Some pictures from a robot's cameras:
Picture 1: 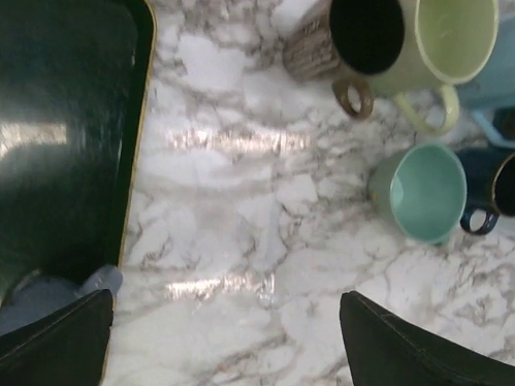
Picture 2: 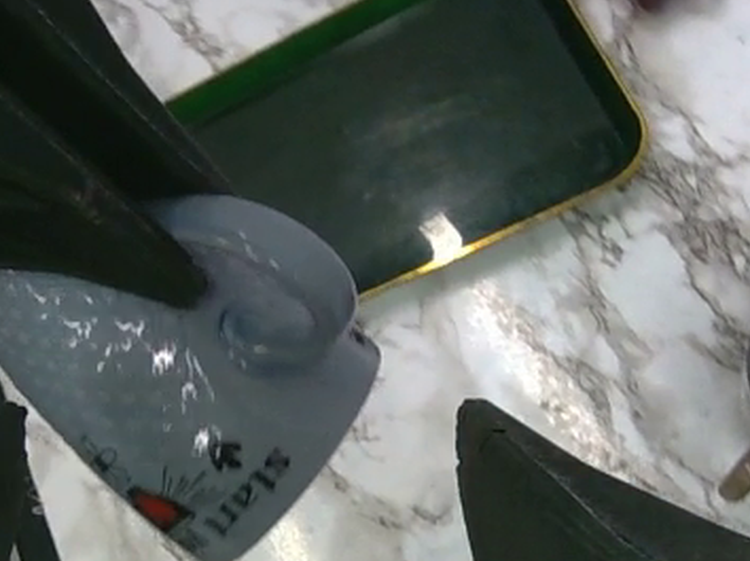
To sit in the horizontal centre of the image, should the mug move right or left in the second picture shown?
right
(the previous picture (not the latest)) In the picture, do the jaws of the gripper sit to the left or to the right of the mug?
left
